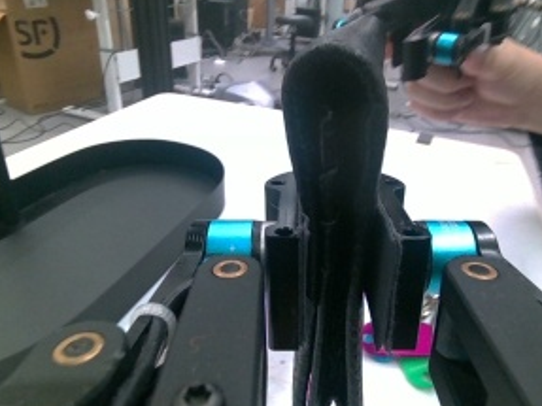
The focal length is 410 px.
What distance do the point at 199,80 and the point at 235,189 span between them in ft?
8.08

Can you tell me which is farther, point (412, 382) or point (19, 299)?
point (19, 299)

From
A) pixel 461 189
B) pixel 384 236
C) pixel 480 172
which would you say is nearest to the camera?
pixel 384 236

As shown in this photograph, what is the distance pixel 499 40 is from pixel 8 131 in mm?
2419

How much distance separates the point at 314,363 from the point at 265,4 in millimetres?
3946

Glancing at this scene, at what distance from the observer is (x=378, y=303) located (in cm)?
8.1

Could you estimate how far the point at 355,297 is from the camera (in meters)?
0.09

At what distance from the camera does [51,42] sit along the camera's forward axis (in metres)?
2.27

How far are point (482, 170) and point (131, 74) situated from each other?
78.85 inches

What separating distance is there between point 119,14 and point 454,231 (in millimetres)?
2513

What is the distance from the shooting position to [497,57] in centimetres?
26.9

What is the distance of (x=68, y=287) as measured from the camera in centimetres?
28.1

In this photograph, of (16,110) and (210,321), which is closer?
(210,321)

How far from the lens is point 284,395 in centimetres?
21.6

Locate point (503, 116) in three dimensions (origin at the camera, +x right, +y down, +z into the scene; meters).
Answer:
(0.185, -0.069, 0.314)

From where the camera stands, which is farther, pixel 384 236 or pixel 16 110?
pixel 16 110

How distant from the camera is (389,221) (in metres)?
0.08

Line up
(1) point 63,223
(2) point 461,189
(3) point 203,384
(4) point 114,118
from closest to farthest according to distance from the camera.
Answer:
(3) point 203,384
(1) point 63,223
(2) point 461,189
(4) point 114,118

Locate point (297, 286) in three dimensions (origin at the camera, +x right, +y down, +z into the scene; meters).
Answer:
(0.006, 0.017, 0.085)

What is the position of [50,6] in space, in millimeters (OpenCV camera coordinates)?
(-1156, -1032, 2205)

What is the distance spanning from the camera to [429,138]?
22.02 inches

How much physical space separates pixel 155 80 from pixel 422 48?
1.32 metres

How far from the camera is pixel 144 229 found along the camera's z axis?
343 mm
